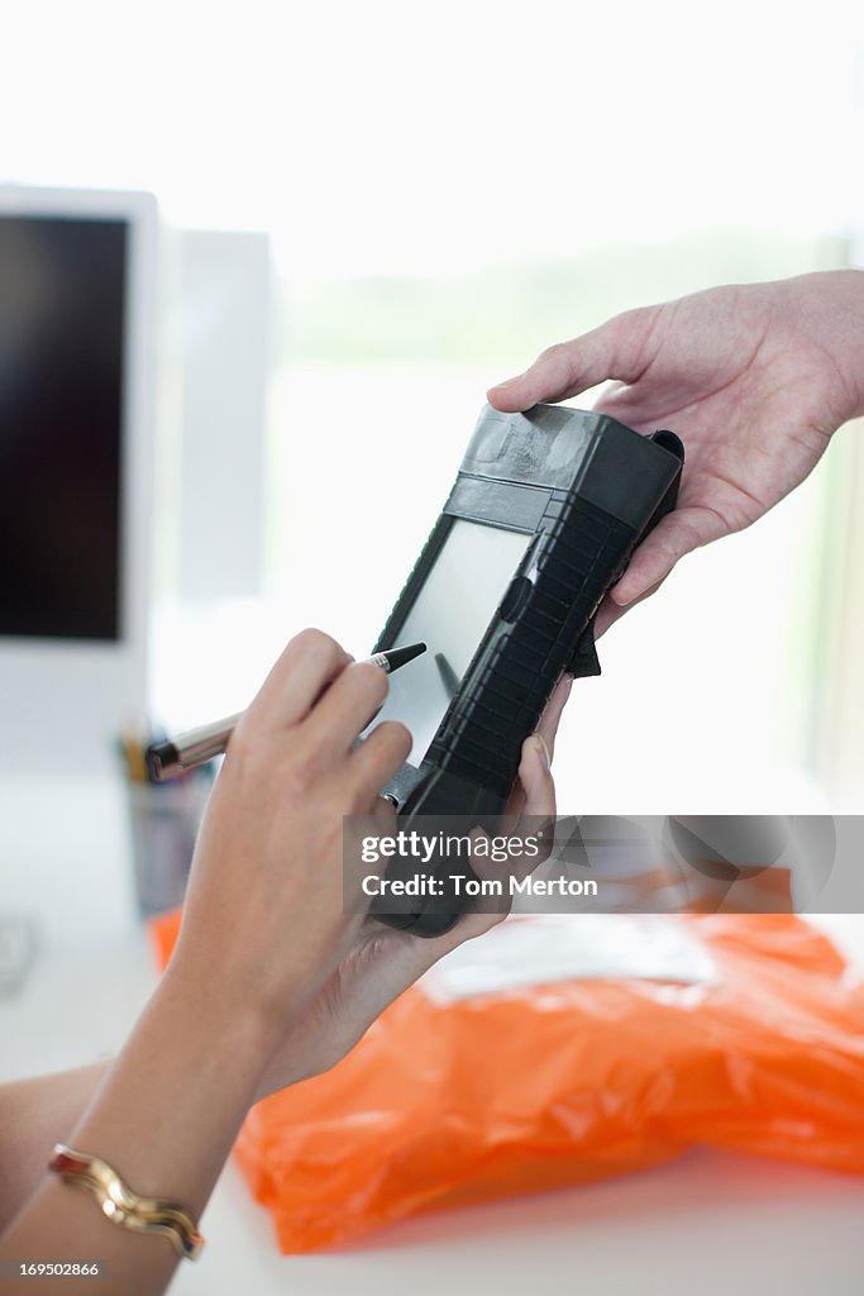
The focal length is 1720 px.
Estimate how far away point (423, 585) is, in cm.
85.0
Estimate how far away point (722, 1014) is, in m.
1.003
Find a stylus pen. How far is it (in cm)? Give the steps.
Position in the image: (222, 730)
Edge pixels: (149, 768), (424, 644)
Span in the image = sqrt((424 - 149)^2 + (768 - 644)^2) = 302 px
Physical span ≈ 12.7 cm
Distance = focal length * physical span / span in the image = 1720 * 12.7 / 302 = 72.3 cm
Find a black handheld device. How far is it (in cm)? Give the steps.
Position in the image: (511, 603)
Edge pixels: (380, 918), (590, 413)
Span in the image = sqrt((590 - 380)^2 + (918 - 413)^2) = 547 px
Physical span ≈ 25.1 cm
Distance = focal length * physical span / span in the image = 1720 * 25.1 / 547 = 78.9 cm
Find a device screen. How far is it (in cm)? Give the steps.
Position in the image: (449, 625)
Edge pixels: (409, 757), (491, 527)
Span in the image = sqrt((491 - 409)^2 + (757 - 527)^2) = 244 px
Physical span ≈ 11.6 cm
Distance = focal length * physical span / span in the image = 1720 * 11.6 / 244 = 81.8 cm
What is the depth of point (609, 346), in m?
0.941
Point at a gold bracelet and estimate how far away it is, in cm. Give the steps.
Position in the image: (127, 1200)
Edge pixels: (53, 1153), (201, 1247)
Span in the image = sqrt((201 - 53)^2 + (1247 - 1153)^2) = 175 px
Physical span ≈ 6.7 cm
Distance = focal length * physical span / span in the image = 1720 * 6.7 / 175 = 65.9 cm
